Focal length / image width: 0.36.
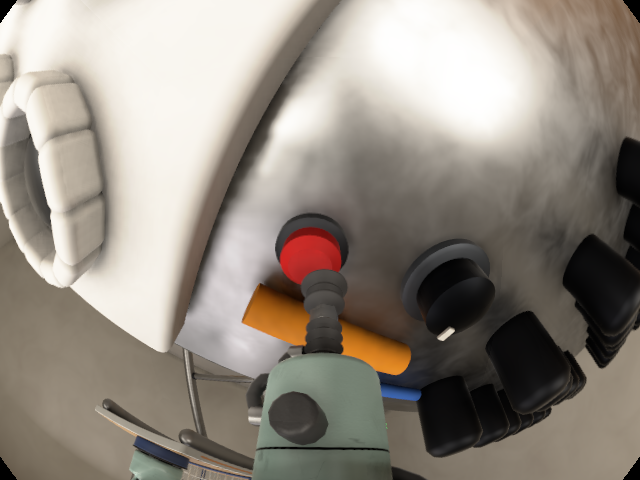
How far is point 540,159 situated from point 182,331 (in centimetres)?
40.8

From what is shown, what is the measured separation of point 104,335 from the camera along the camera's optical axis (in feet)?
4.586

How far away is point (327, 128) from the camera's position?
0.131 metres

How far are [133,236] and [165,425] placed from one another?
2.226 meters

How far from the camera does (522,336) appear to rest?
7.41 inches

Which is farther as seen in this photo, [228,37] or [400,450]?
[400,450]

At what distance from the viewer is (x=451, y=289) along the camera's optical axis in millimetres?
142

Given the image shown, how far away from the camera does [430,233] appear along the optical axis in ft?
0.535

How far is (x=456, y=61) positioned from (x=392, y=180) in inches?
3.87

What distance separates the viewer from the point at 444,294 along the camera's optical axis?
145 millimetres

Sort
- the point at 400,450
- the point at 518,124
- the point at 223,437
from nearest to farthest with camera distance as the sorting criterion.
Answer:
the point at 518,124 → the point at 223,437 → the point at 400,450

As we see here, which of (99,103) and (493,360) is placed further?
(493,360)

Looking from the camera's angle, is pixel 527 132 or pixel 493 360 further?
pixel 493 360

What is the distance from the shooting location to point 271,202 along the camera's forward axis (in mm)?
154

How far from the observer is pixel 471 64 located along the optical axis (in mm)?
101

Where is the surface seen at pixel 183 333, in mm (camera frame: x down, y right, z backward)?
(113, -165, -232)

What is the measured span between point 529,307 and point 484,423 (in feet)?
0.812

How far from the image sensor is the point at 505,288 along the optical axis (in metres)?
0.191

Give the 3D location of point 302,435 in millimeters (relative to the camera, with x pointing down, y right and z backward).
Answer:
(40, -4, -36)

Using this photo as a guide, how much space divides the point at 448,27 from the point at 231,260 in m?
0.237

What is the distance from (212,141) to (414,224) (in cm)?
14.0

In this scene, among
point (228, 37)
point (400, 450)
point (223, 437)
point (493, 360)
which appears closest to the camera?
point (228, 37)

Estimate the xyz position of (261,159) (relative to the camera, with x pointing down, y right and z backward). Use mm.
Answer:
(-52, -38, -140)
